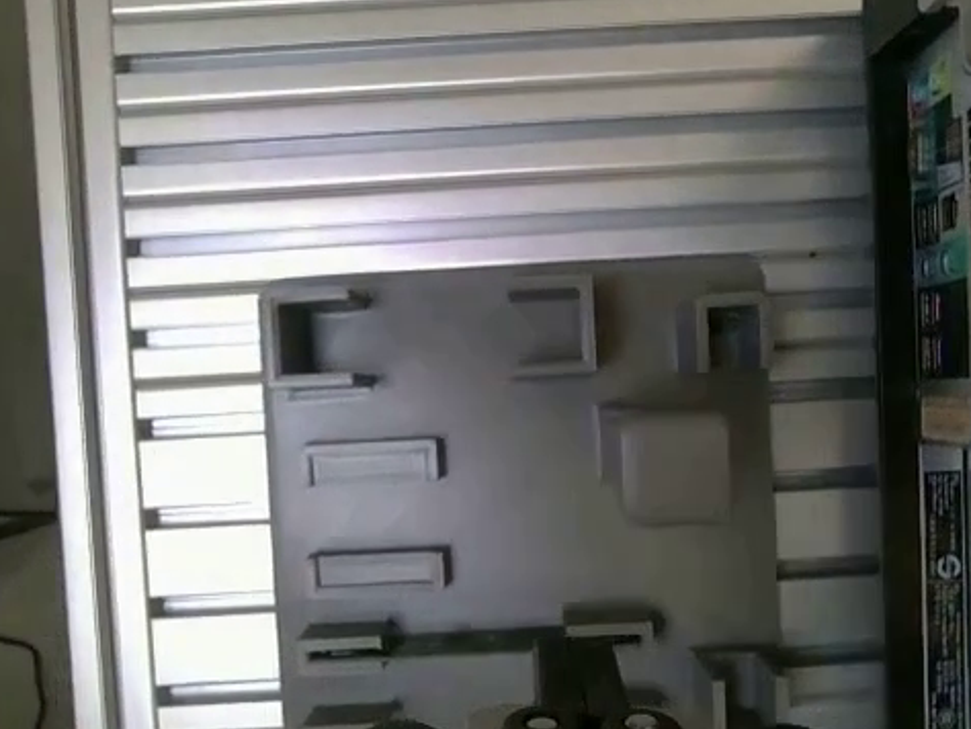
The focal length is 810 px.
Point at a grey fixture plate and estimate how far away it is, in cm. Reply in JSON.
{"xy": [535, 414], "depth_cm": 34.5}
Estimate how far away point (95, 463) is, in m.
0.359
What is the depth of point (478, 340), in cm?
34.5
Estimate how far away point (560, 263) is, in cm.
35.0
